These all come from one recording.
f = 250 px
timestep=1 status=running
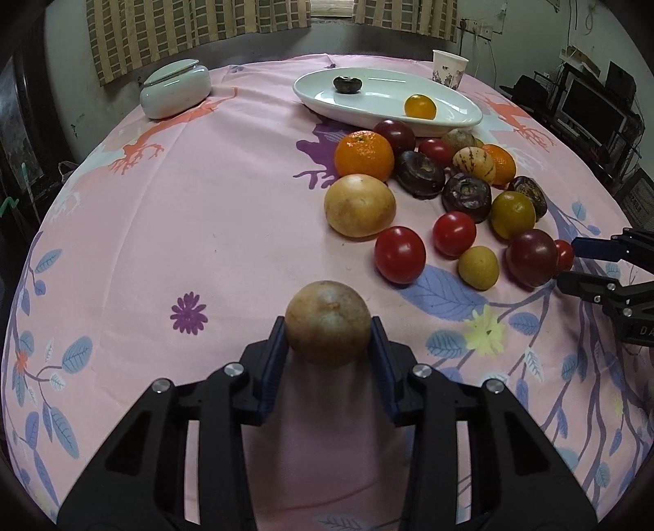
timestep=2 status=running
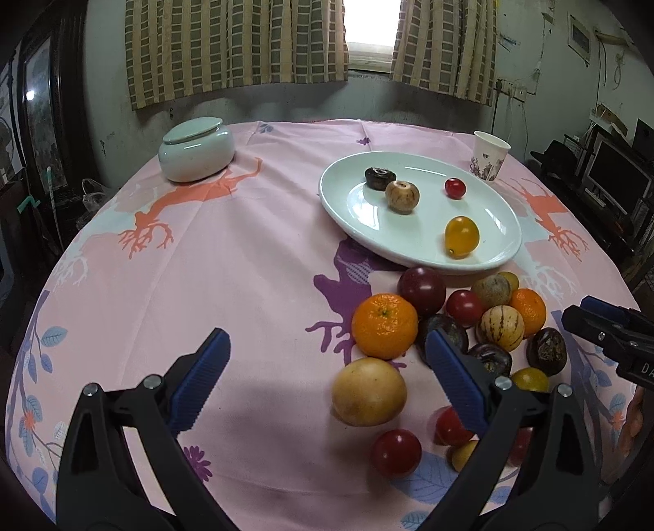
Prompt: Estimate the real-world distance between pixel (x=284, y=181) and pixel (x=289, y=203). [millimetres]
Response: 57 millimeters

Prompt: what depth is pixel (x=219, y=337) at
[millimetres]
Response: 98 millimeters

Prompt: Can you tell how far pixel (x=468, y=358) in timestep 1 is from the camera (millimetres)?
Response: 112 millimeters

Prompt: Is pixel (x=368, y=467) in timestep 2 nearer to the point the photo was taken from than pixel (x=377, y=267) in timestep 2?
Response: Yes

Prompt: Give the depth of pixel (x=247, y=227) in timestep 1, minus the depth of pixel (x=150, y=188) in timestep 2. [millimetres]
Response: -171 millimeters

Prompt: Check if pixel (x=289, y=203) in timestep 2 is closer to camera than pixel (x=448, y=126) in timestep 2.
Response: Yes

